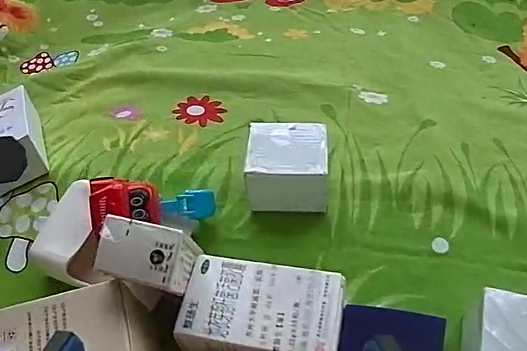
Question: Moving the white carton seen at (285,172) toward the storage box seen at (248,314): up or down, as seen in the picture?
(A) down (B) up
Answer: A

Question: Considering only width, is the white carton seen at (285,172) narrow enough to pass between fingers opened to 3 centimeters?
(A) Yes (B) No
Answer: B

